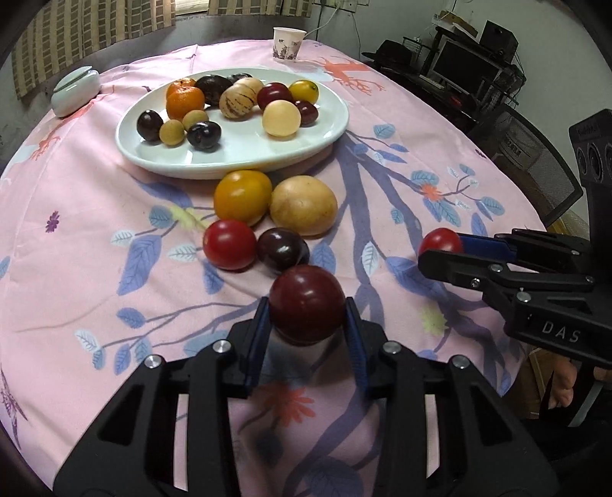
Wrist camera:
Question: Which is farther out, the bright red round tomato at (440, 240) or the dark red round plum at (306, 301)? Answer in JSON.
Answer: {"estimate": "bright red round tomato"}

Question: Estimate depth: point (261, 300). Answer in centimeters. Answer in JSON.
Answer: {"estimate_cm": 11.1}

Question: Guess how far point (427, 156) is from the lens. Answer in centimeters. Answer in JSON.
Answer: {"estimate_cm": 25.6}

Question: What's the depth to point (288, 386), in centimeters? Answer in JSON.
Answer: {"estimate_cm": 10.5}

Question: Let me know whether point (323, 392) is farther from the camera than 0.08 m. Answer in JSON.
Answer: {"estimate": true}

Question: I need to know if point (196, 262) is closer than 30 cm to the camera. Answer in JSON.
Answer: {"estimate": true}

